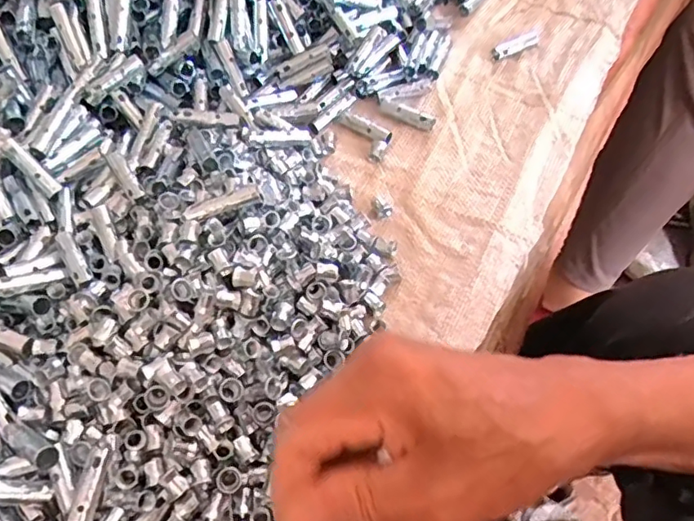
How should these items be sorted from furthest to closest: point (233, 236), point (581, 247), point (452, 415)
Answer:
point (581, 247) > point (233, 236) > point (452, 415)

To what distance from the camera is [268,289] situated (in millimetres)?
314

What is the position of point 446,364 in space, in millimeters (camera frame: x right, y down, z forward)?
(36, 38, 212)

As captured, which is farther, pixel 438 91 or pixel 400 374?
pixel 438 91

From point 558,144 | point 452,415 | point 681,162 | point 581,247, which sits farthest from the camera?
point 581,247

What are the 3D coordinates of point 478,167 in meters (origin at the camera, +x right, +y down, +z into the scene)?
(0.092, -0.064, 0.405)

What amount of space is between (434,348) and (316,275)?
4.78 inches

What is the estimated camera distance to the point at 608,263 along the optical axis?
744 millimetres

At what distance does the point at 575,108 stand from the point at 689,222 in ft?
2.06

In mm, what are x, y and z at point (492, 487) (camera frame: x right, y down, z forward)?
(51, 79, 202)

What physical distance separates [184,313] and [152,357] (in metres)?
0.03

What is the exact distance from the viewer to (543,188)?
389 mm

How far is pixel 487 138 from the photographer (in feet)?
1.38

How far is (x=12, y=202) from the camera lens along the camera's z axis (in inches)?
13.80

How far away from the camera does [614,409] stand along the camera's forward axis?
8.52 inches

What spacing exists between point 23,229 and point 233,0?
0.688 feet

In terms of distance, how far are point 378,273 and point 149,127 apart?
0.18m

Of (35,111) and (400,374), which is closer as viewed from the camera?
(400,374)

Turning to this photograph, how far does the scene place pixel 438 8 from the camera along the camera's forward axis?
1.579 ft

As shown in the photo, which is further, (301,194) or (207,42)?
(207,42)

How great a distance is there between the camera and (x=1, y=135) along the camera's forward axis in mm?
362

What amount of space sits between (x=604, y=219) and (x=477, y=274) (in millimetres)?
429

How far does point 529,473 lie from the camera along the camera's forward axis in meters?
0.20
